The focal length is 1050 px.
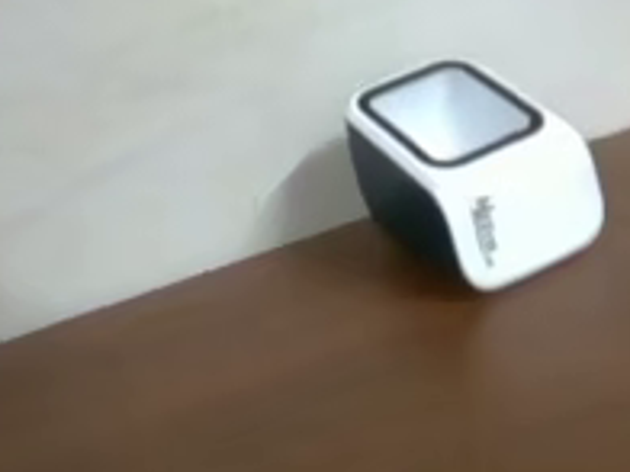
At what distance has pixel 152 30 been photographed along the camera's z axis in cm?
59.7

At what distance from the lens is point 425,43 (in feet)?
2.126

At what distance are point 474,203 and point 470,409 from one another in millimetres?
118

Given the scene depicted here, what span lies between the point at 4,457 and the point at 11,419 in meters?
0.035

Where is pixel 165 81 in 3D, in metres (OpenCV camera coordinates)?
(-0.088, -0.089, 0.608)

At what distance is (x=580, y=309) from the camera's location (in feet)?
1.690

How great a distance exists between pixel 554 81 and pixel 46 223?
328 mm

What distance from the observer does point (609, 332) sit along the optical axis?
0.492 meters

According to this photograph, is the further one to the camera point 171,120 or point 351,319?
point 171,120

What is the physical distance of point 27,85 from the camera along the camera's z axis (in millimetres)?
586

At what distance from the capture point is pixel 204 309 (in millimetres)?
606

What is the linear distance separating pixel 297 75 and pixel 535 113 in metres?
0.144

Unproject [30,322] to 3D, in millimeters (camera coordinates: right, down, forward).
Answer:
(-178, 54, 633)

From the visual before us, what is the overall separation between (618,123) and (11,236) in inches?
15.52

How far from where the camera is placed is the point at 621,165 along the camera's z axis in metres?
0.652

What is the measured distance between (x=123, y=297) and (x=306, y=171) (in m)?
0.138

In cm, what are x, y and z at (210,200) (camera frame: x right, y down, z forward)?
(-6.6, -2.1, 64.1)

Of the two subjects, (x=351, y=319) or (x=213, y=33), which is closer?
(x=351, y=319)

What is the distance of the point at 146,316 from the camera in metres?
0.614

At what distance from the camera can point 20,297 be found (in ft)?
2.053
